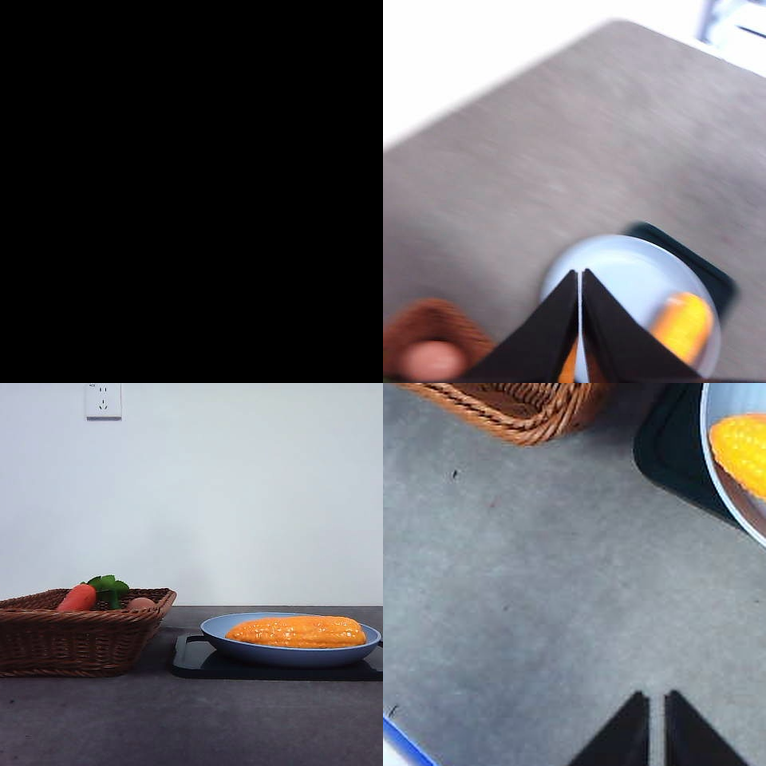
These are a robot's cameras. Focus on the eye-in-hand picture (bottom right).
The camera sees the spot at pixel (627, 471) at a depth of 393 millimeters.
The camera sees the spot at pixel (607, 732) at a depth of 102 millimeters.
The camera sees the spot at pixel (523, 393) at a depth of 431 millimeters.
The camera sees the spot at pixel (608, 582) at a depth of 379 millimeters.
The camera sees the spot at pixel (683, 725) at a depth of 102 millimeters.
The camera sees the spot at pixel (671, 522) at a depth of 370 millimeters.
